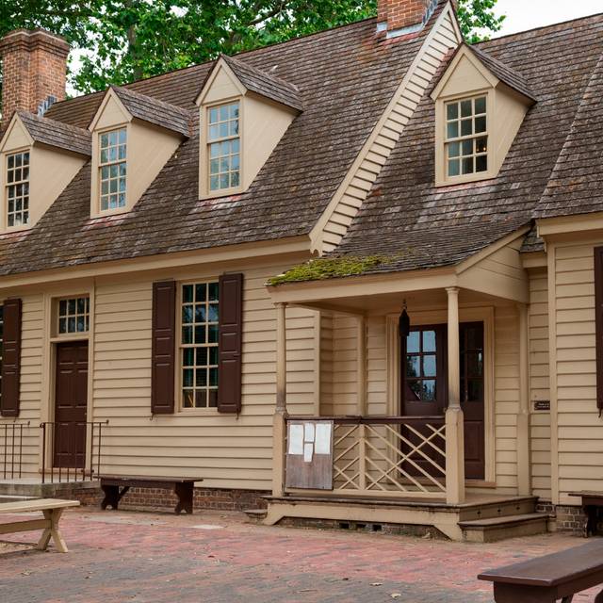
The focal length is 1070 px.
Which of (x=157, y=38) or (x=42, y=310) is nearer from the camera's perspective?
(x=42, y=310)

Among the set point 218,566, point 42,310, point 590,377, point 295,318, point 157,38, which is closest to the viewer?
point 218,566

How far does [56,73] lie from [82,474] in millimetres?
9546

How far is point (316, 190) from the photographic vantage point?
14.7 metres

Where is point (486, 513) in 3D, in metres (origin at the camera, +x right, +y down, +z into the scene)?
(2.05, 2.34, 11.81)

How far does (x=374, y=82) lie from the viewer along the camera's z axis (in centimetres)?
1612

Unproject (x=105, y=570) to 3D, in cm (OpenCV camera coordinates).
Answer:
(-173, 236, 938)

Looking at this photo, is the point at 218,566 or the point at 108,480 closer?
the point at 218,566

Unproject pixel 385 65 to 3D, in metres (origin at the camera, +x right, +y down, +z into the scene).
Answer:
(1.29, -3.61, 16.34)

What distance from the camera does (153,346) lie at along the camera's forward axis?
52.2ft

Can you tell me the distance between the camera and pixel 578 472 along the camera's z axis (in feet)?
39.3

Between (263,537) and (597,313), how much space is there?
4.49 m

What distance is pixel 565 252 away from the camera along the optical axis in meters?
12.4

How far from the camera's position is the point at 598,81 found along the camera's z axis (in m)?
13.6

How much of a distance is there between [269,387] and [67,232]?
514 centimetres

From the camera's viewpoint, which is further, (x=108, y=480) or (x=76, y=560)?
(x=108, y=480)

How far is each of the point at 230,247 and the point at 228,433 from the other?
2.62 metres

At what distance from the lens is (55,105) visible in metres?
22.2

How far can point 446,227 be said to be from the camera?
540 inches

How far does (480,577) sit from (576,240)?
7.05 m

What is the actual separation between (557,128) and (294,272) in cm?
406

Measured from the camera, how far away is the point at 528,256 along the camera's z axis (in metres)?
12.9

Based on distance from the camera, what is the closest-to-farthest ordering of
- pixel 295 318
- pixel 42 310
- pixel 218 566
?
1. pixel 218 566
2. pixel 295 318
3. pixel 42 310
